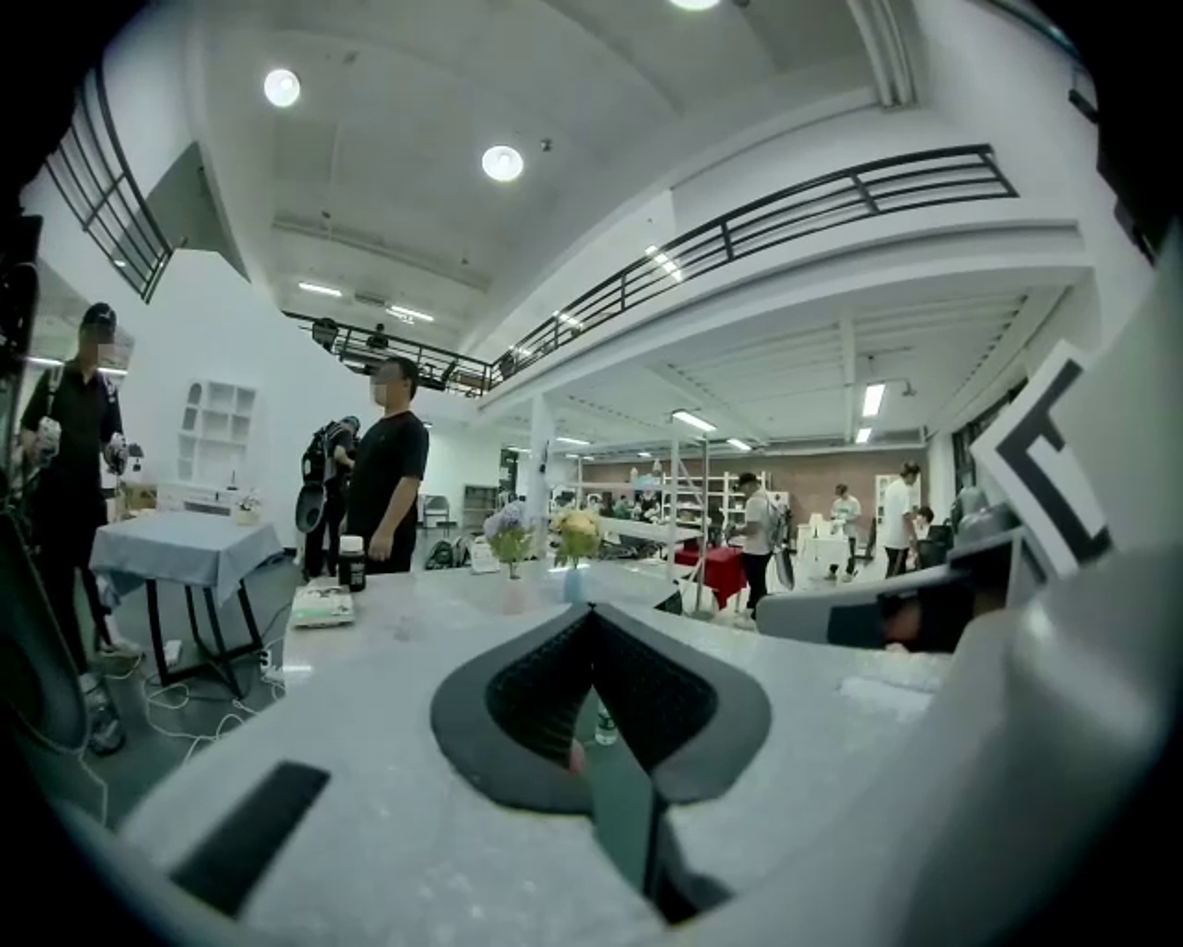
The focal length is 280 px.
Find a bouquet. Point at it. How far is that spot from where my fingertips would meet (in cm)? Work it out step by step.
Where the fingertips would meet: at (610, 594), depth ≈ 11.0 cm
Bouquet: at (577, 528), depth ≈ 80.1 cm
Ahead = object depth - fingertip depth = 80.1 - 11.0 = 69.1 cm
Right of the fingertips ≈ -4.9 cm
Down from the fingertips ≈ 12.9 cm
Distance = √(ahead² + right² + down²) = √(69.1² + (-4.9)² + 12.9²) = 70.5 cm
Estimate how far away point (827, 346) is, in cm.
221.5
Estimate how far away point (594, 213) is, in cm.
329.8
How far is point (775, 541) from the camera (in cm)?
237.0
